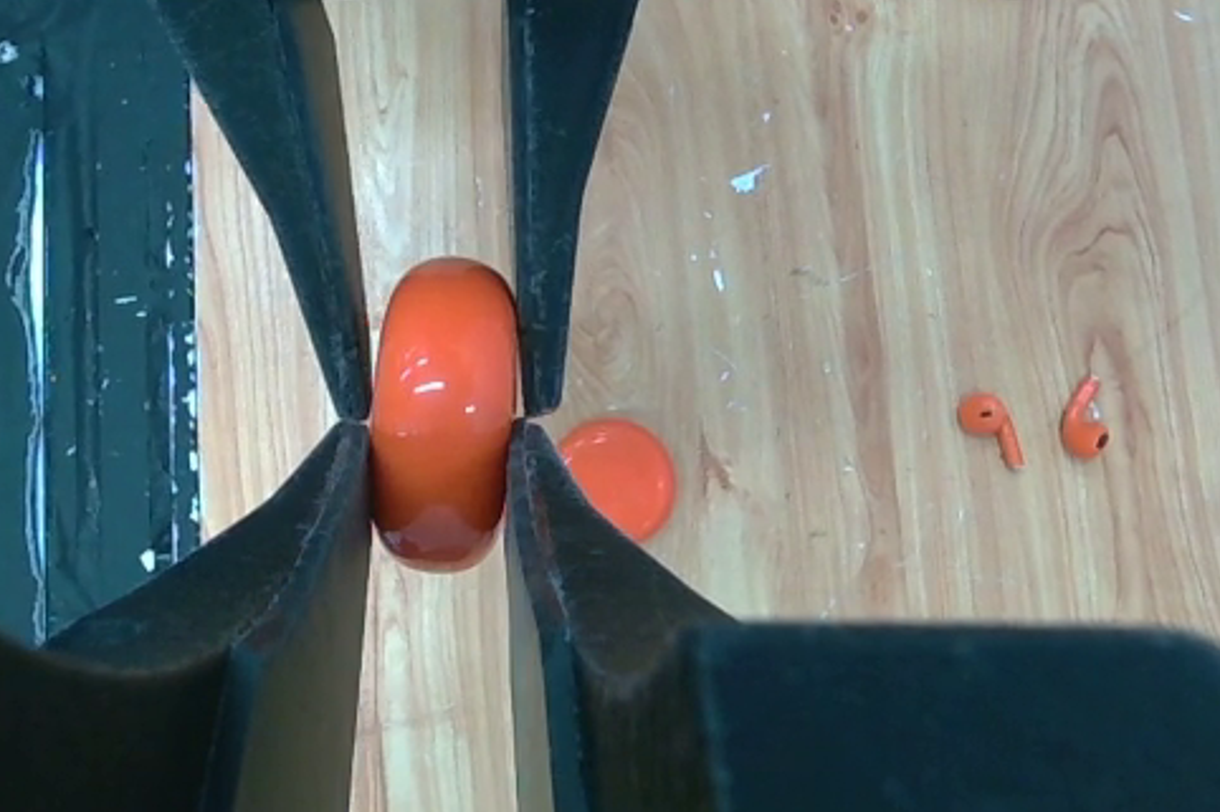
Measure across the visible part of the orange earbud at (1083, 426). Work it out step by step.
Real span ≈ 2.8 cm
Endpoints: (1076, 388), (1090, 460)
Span in the image = √((1090 − 1076)² + (460 − 388)²) = 73 px
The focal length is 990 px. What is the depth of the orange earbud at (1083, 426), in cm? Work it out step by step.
Depth = focal length × real span / span in the image = 990 × 2.8 / 73 = 38.0 cm
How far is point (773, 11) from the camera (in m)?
0.405
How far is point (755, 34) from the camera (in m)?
0.404
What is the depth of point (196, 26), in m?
0.121
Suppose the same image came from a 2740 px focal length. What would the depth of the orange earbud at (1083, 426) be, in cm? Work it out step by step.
Depth = focal length × real span / span in the image = 2740 × 2.8 / 73 = 105.1 cm
